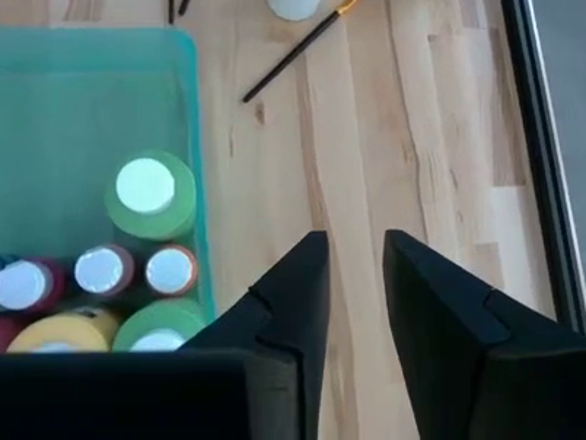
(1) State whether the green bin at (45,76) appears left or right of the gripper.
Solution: left
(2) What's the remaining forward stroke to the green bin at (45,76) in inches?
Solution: 11.7
